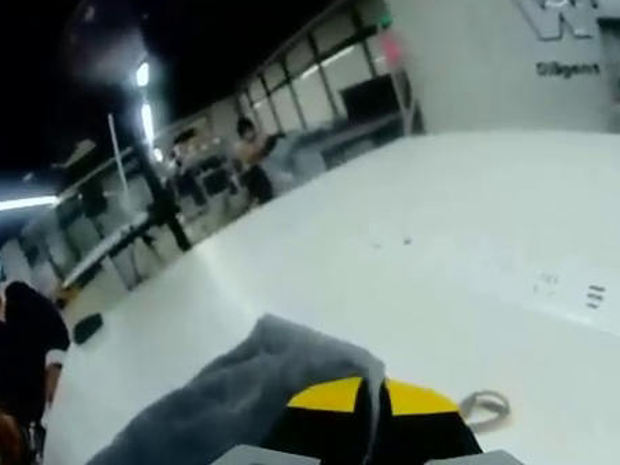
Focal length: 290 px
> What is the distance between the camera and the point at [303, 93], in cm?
I'd estimate 456.0 cm.
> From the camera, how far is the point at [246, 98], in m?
5.478 m, roughly.
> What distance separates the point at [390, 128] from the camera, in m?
It's roughly 2.379 m from the lens.
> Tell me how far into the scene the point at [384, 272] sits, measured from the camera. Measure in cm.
27.7 cm or so.
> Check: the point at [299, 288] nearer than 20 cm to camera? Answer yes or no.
no
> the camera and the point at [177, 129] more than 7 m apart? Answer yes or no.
no
